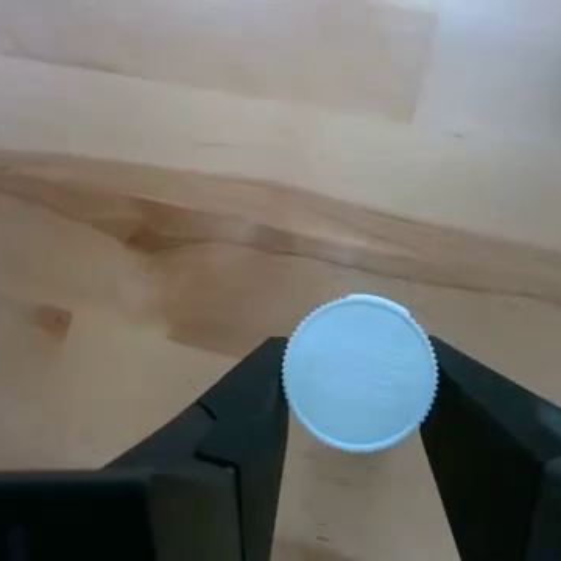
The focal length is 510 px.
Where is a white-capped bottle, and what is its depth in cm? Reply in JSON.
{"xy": [360, 374], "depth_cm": 8.9}
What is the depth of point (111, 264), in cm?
17.4
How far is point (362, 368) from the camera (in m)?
0.090
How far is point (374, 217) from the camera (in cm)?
16.4
